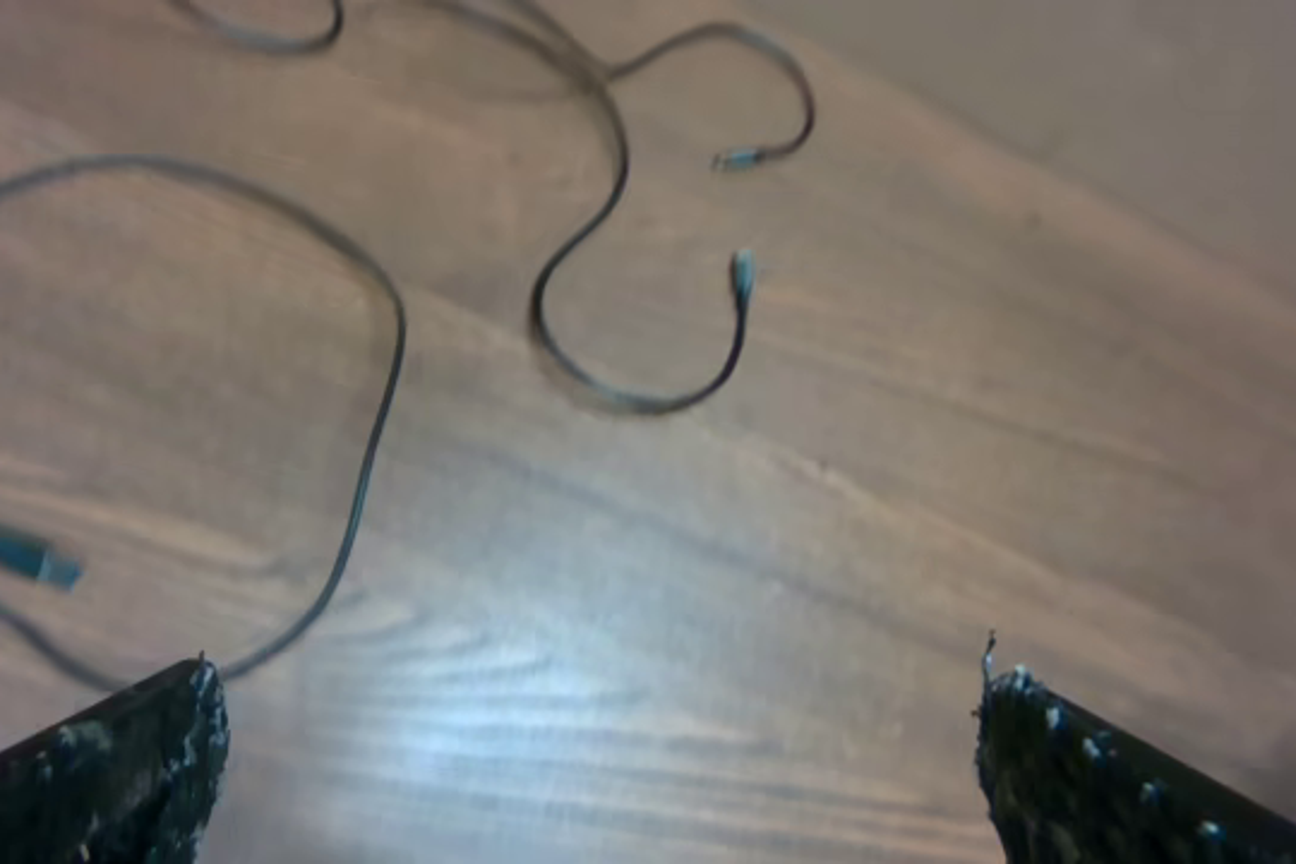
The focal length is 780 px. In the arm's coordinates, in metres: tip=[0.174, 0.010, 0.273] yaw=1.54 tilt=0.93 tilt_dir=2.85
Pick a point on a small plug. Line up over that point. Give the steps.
Small plug: at (6, 548)
Where the gripper would land: (399, 764)
Error right in the picture ≈ -0.173 m
Error up in the picture ≈ 0.081 m
Picture right, in the arm's axes = (cos(yaw), sin(yaw)) = (cos(1.54), sin(1.54)) = (0.031, 1.000)
Picture up, in the arm's axes = (-sin(yaw), cos(yaw)) = (-1.000, 0.031)
Move = error right * picture right + error up * picture up = -0.173 * (0.031, 1.000) + 0.081 * (-1.000, 0.031) = (-0.086, -0.170) m
Target = tip + move = (0.174, 0.010) + (-0.086, -0.170) = (0.088, -0.160) m
Length of the move = sqrt((-0.086)^2 + (-0.170)^2) = 0.191 m
Lined up already (within 0.02 m)? 0.191 >= 0.02, so no
